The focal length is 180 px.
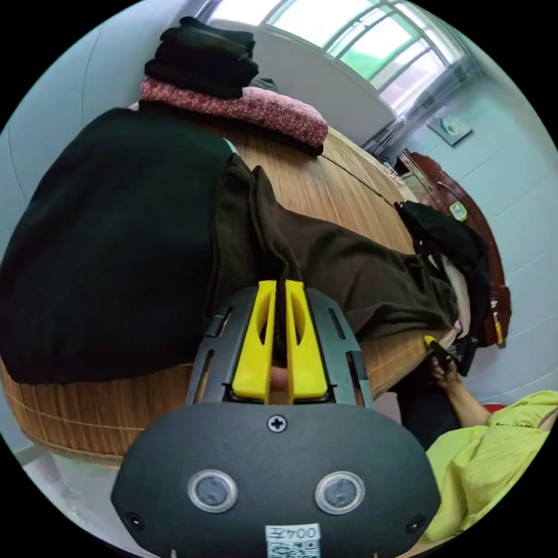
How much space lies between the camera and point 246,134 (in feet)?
1.291

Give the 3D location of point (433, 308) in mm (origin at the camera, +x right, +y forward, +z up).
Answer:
(583, 509, -105)

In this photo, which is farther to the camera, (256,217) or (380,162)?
(380,162)

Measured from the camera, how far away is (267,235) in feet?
0.586

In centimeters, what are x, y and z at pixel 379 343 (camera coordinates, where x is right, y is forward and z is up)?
(19.8, 30.1, -12.4)

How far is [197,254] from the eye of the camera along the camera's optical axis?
147mm

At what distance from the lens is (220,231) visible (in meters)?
0.161

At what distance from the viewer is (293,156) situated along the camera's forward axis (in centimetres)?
44.9

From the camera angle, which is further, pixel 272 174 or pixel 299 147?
pixel 299 147

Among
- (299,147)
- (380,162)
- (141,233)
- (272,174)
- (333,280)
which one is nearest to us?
(141,233)

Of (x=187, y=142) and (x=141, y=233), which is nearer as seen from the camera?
(x=141, y=233)

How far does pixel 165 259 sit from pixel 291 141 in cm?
53.5

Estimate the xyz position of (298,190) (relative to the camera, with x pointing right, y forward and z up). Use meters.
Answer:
(0.044, 0.378, 0.204)

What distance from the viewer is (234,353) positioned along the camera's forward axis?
0.235 feet

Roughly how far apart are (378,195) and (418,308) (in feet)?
2.038

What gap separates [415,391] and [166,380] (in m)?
0.737

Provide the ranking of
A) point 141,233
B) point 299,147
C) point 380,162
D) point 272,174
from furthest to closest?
point 380,162 > point 299,147 > point 272,174 > point 141,233

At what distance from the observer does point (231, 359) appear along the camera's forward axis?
0.226 feet

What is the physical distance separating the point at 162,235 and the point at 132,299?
0.198 feet

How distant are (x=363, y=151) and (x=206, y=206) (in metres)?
1.728

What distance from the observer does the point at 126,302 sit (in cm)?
10.3

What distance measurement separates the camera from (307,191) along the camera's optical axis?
39.6cm

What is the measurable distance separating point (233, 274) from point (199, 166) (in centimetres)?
14.6
